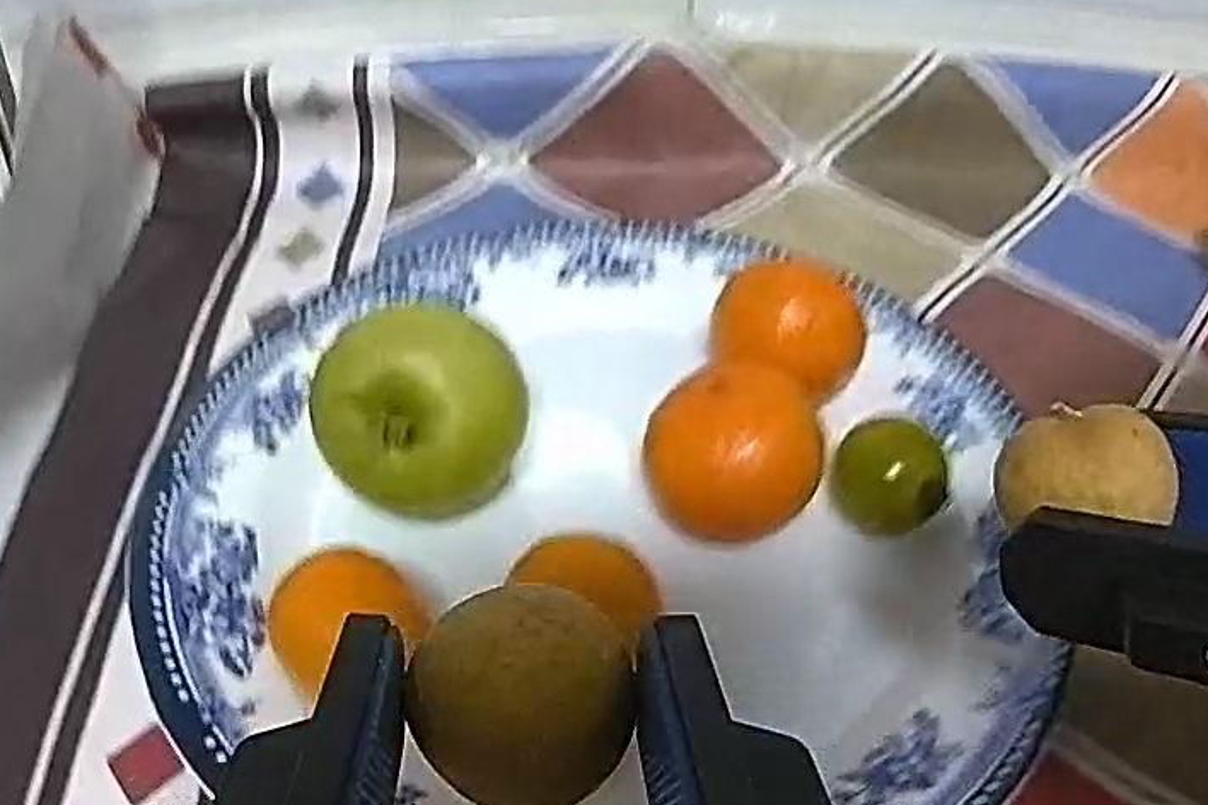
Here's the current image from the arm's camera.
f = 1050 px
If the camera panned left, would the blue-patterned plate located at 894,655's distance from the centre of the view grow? yes
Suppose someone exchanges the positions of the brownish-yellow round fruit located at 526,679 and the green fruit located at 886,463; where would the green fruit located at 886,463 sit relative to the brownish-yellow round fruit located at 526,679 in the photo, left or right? left
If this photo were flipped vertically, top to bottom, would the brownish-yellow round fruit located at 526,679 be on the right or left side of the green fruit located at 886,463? left
